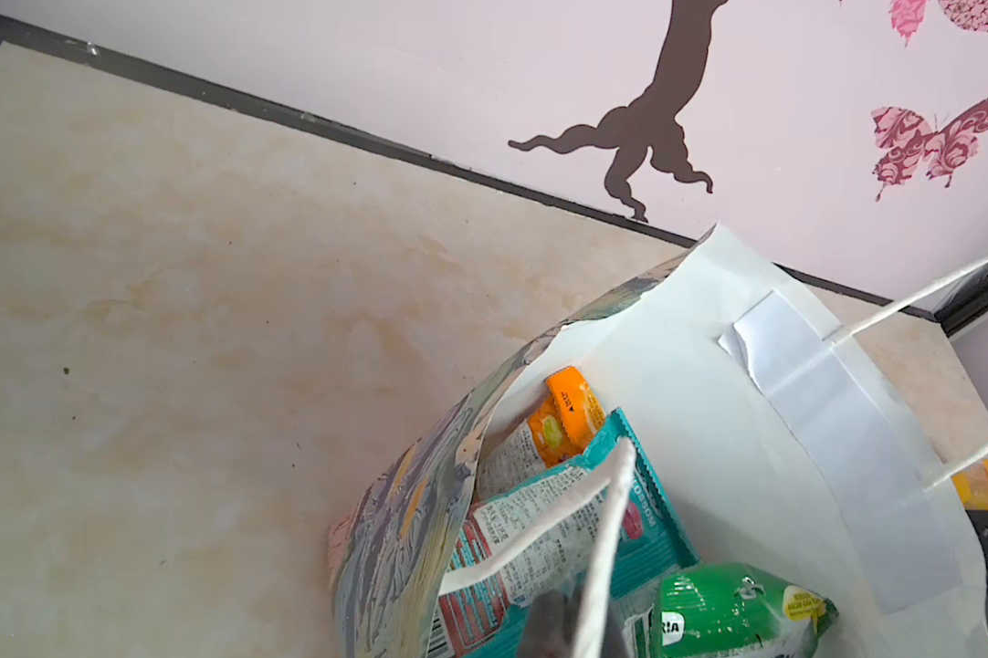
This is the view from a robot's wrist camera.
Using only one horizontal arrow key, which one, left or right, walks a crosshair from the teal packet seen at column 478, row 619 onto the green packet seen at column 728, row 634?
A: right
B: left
A
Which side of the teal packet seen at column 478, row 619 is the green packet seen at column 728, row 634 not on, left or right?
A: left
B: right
A
